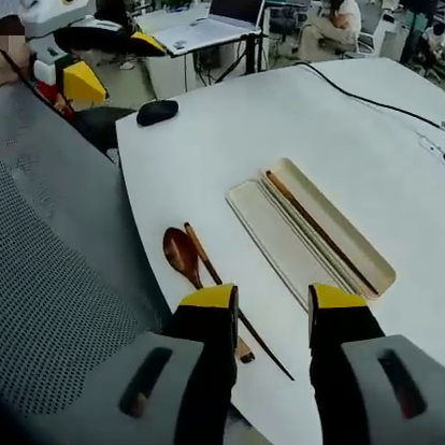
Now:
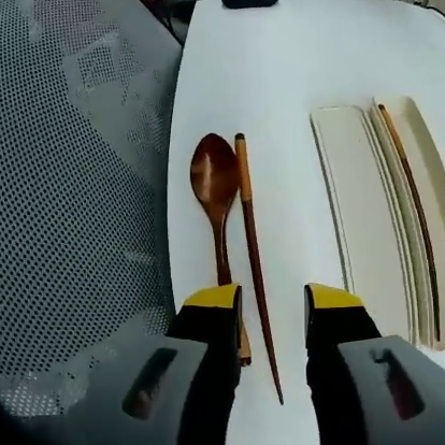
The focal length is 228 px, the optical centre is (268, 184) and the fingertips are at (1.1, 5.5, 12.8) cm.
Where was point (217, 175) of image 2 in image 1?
[183, 251]
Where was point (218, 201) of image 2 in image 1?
[189, 267]
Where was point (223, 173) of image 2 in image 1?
[186, 249]
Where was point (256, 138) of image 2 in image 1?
[197, 222]
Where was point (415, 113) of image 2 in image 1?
[292, 166]
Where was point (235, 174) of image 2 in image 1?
[193, 248]
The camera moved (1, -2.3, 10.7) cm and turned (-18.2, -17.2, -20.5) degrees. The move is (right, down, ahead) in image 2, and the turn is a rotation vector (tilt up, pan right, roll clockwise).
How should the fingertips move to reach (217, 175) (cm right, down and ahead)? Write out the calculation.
Same point in image 1: (183, 251)
Lens distortion: too large to triangulate
Depth by eye ≈ 17.2 cm
Right of the camera = (x − centre x) × depth / focal length = (217 − 268) × 17.2 / 228 = -3.8 cm
Down from the camera = (y − centre y) × depth / focal length = (175 − 184) × 17.2 / 228 = -0.7 cm
From the fingertips = (right, down, depth) − fingertips = (-3.8, -0.7, 17.2) − (1.1, 5.5, 12.8) = (-4.9, -6.2, 4.4) cm
If I closed now, would that point be between the fingertips? no
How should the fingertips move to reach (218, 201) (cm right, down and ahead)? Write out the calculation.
Same point in image 1: (189, 267)
Lens distortion: too large to triangulate
Depth by eye ≈ 16.9 cm
Right of the camera = (x − centre x) × depth / focal length = (218 − 268) × 16.9 / 228 = -3.7 cm
Down from the camera = (y − centre y) × depth / focal length = (201 − 184) × 16.9 / 228 = 1.3 cm
From the fingertips = (right, down, depth) − fingertips = (-3.7, 1.3, 16.9) − (1.1, 5.5, 12.8) = (-4.8, -4.2, 4.1) cm
If I closed now, would that point be between the fingertips? no
